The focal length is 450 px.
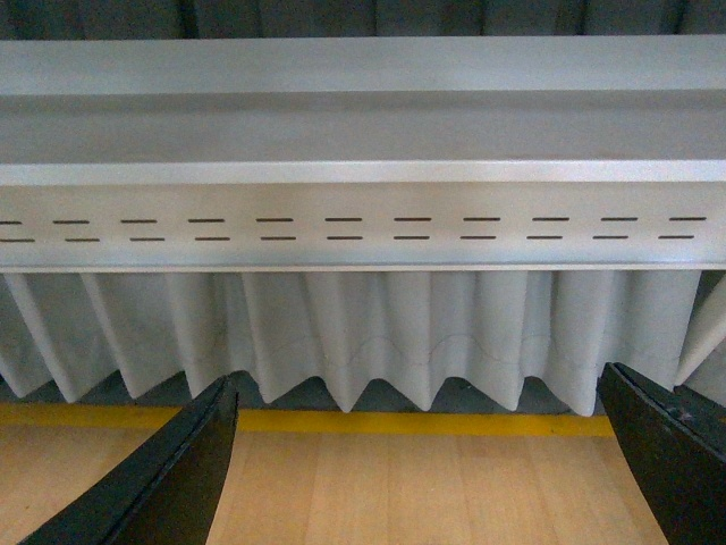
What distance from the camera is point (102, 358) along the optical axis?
787mm

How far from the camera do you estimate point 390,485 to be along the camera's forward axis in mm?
709

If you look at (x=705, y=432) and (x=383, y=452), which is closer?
(x=705, y=432)

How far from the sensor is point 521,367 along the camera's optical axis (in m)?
0.774

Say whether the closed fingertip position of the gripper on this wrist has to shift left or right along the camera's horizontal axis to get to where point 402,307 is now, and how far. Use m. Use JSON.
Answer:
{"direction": "right", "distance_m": 0.055}

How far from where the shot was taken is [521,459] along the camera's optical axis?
0.728 meters

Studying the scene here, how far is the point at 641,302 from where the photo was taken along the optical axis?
27.55 inches

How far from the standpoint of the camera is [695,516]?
0.074m

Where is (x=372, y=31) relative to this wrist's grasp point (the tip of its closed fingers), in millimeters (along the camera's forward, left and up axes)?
(454, -4, 327)

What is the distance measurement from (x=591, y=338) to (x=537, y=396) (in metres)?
0.136

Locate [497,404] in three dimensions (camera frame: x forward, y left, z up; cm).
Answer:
(77.3, -23.0, -21.7)

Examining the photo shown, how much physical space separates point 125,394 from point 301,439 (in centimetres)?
31.5

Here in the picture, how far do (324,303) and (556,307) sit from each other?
1.287ft

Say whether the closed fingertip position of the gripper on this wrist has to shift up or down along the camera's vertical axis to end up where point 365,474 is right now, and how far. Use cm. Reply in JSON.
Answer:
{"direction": "down", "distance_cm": 29.1}

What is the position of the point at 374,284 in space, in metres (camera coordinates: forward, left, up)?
(0.753, -0.019, -0.011)

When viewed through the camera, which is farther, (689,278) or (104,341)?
(104,341)

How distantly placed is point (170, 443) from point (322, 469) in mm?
708

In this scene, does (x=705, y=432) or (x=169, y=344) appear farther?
(x=169, y=344)

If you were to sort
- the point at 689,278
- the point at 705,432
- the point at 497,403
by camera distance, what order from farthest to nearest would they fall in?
1. the point at 497,403
2. the point at 689,278
3. the point at 705,432

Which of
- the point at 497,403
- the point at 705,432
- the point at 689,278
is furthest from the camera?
the point at 497,403

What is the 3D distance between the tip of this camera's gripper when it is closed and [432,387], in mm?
685

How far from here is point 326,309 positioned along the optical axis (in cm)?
73.7

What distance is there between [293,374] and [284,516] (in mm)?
218

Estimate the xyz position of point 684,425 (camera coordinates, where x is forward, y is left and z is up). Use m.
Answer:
(0.075, -0.054, -0.025)

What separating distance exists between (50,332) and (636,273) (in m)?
0.992

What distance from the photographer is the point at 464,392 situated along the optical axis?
0.795 metres

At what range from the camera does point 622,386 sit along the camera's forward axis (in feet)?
0.297
